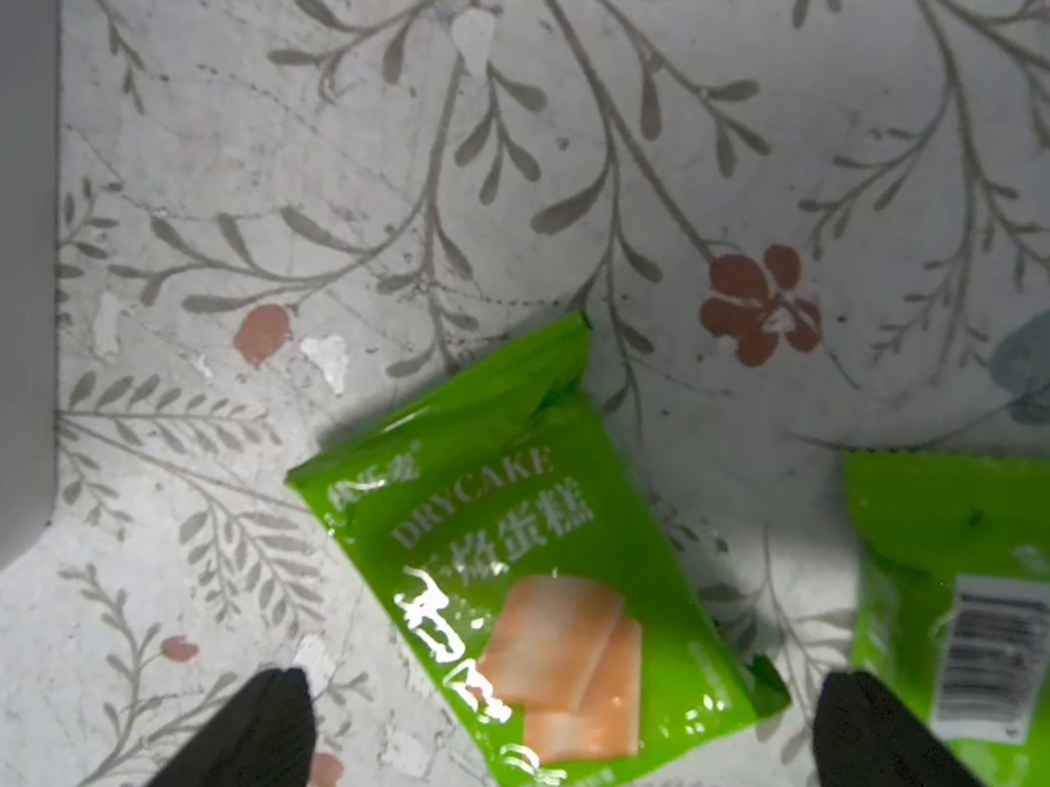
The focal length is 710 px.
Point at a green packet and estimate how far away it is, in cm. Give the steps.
Position in the image: (485, 516)
Opposite edges: (431, 392), (640, 776)
Span in the image = sqrt((640 - 431)**2 + (776 - 392)**2) = 437 px
Physical span ~ 6.8 cm
Depth = focal length * physical span / span in the image = 710 * 6.8 / 437 = 11.0 cm
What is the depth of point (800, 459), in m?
0.12
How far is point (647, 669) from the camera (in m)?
0.11
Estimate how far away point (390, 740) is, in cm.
13.3
